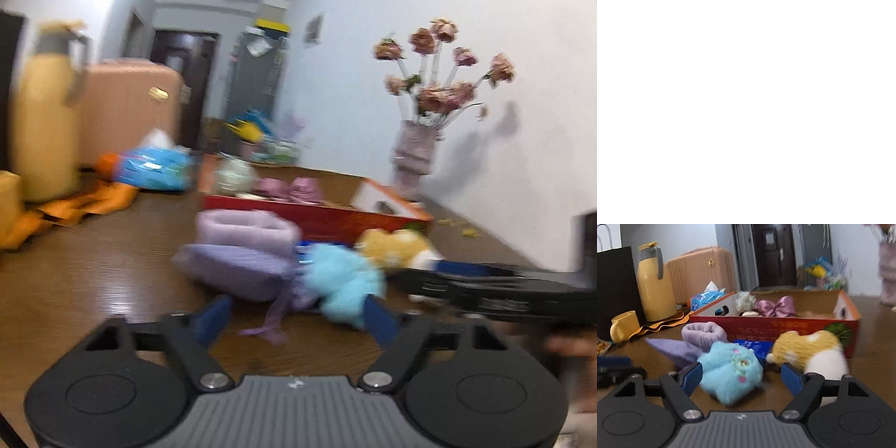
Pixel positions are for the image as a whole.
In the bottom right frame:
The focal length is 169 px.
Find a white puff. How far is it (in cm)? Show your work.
Position in the image: (745, 300)
Edge pixels: (735, 302), (756, 300)
Apparent span = sqrt((756 - 735)^2 + (302 - 300)^2) = 21 px
True span ≈ 6.1 cm
Distance = focal length * true span / apparent span = 169 * 6.1 / 21 = 49.1 cm
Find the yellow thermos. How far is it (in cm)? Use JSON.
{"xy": [655, 284], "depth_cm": 56.2}
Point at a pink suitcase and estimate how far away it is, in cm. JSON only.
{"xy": [701, 271], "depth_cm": 66.3}
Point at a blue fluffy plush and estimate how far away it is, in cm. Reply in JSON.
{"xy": [732, 371], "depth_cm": 20.5}
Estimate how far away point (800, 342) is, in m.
0.23
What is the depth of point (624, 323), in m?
0.44
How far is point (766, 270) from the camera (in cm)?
475.2
